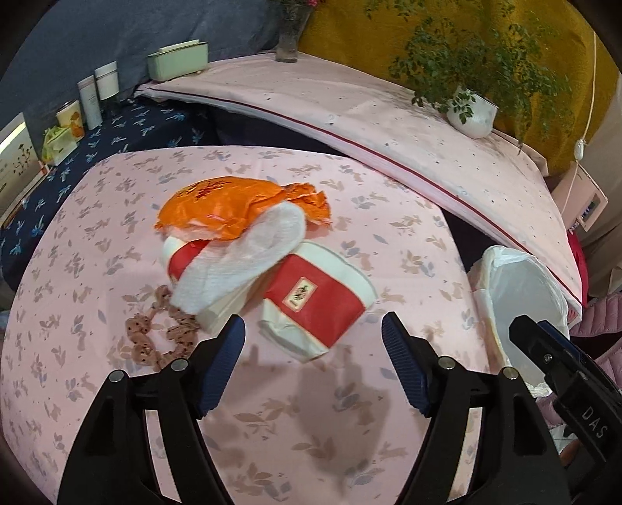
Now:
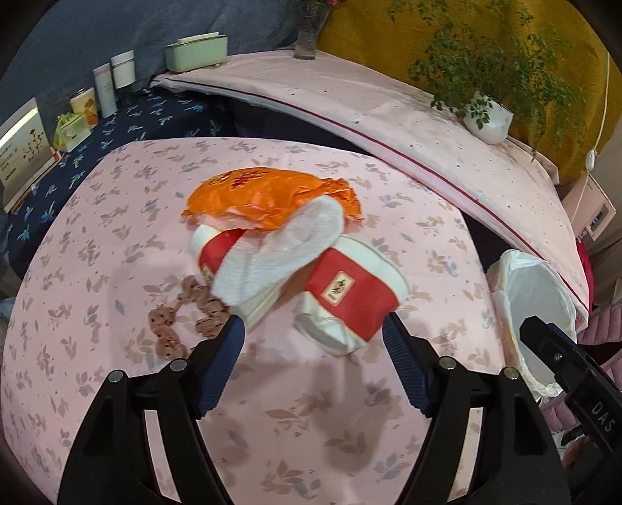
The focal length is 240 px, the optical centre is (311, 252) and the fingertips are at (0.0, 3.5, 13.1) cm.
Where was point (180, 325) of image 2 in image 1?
[155, 333]
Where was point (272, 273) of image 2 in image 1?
[228, 282]
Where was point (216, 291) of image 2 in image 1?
[176, 301]
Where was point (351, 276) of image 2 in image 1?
[313, 282]
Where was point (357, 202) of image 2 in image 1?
[326, 205]
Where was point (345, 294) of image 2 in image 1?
[307, 300]
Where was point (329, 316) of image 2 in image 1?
[290, 322]
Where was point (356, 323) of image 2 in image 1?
[318, 329]
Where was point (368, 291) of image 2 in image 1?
[331, 296]
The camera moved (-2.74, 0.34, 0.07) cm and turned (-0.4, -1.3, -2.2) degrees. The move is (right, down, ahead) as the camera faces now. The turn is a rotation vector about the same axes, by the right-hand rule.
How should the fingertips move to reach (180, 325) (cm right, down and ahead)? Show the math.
Same point in image 1: (155, 333)
Lens distortion: too large to triangulate
Depth ≈ 17.9 cm
Right of the camera ≈ -11.4 cm
Down from the camera ≈ 6.4 cm
From the fingertips = (right, down, depth) − fingertips = (-11.4, 6.4, 17.9) − (0.0, 3.5, 13.1) = (-11.4, 2.9, 4.8) cm
Would closing now pinch that exact spot? no
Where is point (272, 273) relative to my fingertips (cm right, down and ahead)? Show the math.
Same point in image 1: (228, 282)
Lens distortion: too large to triangulate
Depth ≈ 15.6 cm
Right of the camera = (x − centre x) × depth / focal length = (272 − 311) × 15.6 / 240 = -2.5 cm
Down from the camera = (y − centre y) × depth / focal length = (273 − 252) × 15.6 / 240 = 1.4 cm
From the fingertips = (right, down, depth) − fingertips = (-2.5, 1.4, 15.6) − (0.0, 3.5, 13.1) = (-2.5, -2.1, 2.5) cm
Would closing now pinch that exact spot? no
